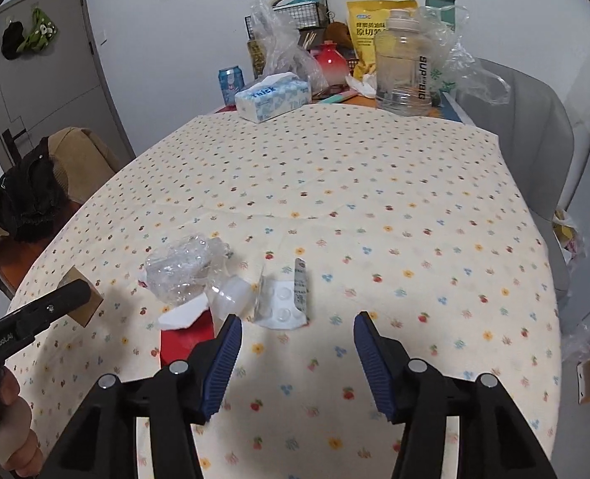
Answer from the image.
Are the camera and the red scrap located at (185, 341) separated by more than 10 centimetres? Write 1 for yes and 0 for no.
1
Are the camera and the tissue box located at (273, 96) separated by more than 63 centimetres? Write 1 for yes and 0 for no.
0
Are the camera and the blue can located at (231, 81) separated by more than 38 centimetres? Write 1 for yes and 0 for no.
1
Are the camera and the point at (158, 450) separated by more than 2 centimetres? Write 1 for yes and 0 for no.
1
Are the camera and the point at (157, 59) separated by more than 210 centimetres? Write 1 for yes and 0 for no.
0
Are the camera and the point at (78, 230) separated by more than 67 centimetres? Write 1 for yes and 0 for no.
0
